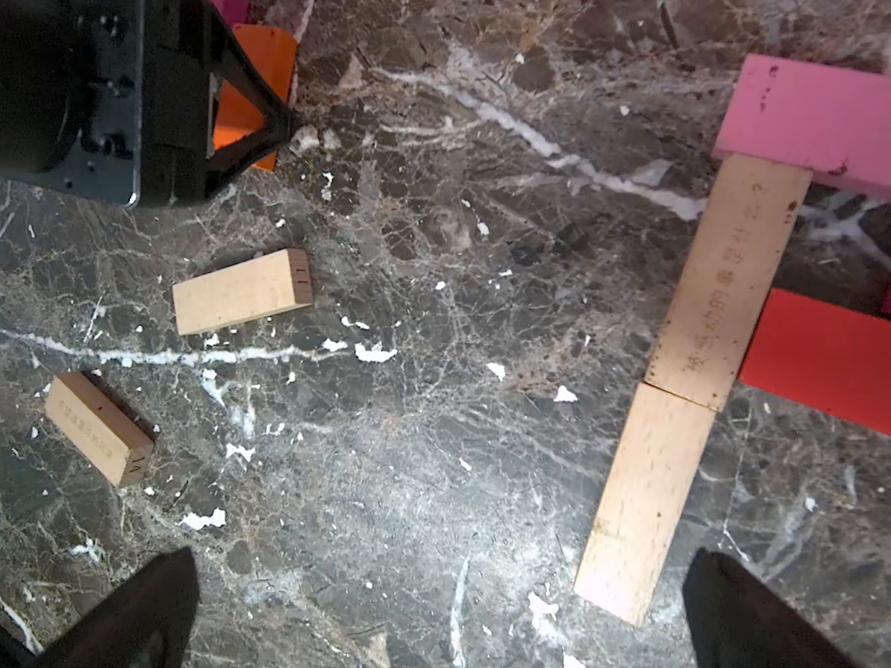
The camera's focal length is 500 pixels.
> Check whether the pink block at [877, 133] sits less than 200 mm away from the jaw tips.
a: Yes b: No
a
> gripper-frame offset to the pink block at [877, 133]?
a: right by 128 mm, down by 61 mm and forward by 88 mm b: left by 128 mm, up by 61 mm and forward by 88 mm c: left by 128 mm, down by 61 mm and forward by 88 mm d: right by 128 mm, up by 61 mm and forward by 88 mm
d
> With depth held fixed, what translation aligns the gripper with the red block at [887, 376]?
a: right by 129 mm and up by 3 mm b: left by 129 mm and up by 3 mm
a
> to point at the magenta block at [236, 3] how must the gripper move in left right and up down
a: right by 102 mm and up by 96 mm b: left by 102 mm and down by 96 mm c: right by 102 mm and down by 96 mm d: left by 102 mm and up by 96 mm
d
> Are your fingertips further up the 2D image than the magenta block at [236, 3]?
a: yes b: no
b
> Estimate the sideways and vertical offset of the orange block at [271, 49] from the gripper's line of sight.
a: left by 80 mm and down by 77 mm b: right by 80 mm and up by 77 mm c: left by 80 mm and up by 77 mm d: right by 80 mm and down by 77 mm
c
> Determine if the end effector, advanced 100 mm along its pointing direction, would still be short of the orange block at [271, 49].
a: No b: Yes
b
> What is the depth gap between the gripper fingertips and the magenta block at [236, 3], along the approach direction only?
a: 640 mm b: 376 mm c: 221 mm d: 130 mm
c
